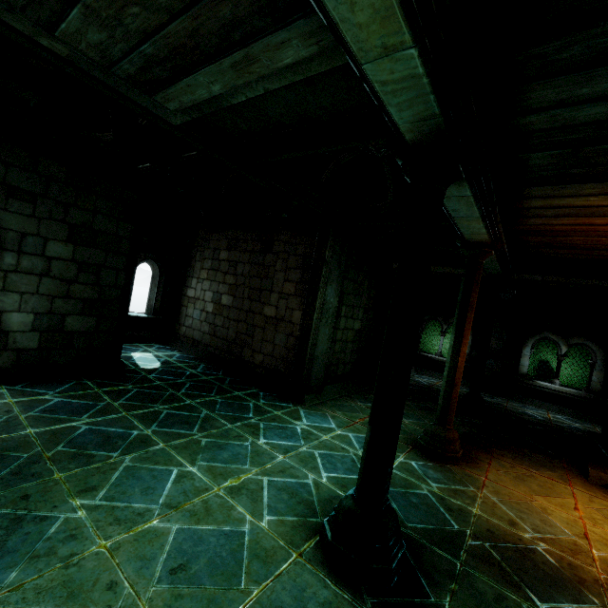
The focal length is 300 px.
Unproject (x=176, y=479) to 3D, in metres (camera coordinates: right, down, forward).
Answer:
(-1.57, 2.15, 3.73)

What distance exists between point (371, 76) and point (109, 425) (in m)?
5.54

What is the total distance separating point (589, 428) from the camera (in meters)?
9.91

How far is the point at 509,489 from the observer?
4984mm

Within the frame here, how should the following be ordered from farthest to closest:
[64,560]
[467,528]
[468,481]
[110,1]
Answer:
[468,481] → [467,528] → [64,560] → [110,1]

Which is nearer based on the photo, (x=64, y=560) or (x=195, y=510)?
(x=64, y=560)

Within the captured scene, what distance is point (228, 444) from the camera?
4.79 meters

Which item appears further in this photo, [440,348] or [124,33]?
[440,348]

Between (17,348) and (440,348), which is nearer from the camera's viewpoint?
(17,348)

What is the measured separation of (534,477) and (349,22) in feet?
24.1

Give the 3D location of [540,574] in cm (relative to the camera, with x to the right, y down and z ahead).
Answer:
(255, 292, 328)

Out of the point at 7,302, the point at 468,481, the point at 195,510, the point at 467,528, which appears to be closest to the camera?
the point at 195,510

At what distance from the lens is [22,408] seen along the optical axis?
4734mm

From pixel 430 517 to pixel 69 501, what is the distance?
4161 mm

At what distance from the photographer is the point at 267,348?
27.7ft

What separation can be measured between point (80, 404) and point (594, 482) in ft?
31.2

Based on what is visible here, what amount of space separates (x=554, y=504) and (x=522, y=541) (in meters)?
1.60

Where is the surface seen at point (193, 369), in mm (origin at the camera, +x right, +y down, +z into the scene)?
(-3080, 1811, 8461)

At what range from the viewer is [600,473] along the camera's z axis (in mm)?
5742

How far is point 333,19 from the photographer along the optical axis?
1739mm

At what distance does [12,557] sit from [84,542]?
47cm

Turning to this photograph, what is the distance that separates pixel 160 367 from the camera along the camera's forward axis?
8078 millimetres

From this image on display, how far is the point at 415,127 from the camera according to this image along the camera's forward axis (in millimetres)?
2580
